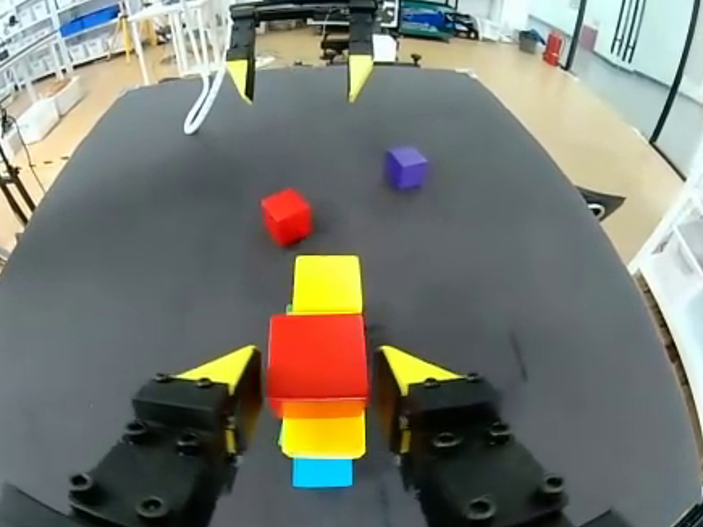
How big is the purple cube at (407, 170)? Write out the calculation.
Real size ~ 4.0 cm
Endpoints: (407, 147), (407, 188)
Size in the image = 188 - 147 = 41 px
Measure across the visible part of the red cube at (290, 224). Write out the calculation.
Real size ~ 4.3 cm
Endpoints: (280, 193), (296, 242)
Size in the image = sqrt((296 - 280)**2 + (242 - 193)**2) = 52 px
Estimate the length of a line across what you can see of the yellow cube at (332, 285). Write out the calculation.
Real size ~ 3.0 cm
Endpoints: (294, 285), (361, 285)
Size in the image = 361 - 294 = 67 px
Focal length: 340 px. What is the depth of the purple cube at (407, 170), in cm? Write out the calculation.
Distance from the camera = focal length * real size / size in the image = 340 * 4.0 / 41 = 33.2 cm
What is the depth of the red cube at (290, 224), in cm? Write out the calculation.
Distance from the camera = focal length * real size / size in the image = 340 * 4.3 / 52 = 28.1 cm
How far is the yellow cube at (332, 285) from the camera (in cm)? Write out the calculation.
Distance from the camera = focal length * real size / size in the image = 340 * 3.0 / 67 = 15.2 cm
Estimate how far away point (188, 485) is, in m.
0.047
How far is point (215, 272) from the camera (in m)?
0.262
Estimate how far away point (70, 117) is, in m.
2.248
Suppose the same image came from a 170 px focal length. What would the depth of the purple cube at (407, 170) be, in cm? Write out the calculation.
Distance from the camera = focal length * real size / size in the image = 170 * 4.0 / 41 = 16.6 cm
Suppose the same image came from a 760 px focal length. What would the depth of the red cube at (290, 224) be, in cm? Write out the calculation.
Distance from the camera = focal length * real size / size in the image = 760 * 4.3 / 52 = 62.8 cm
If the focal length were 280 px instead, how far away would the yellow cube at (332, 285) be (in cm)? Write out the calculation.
Distance from the camera = focal length * real size / size in the image = 280 * 3.0 / 67 = 12.5 cm
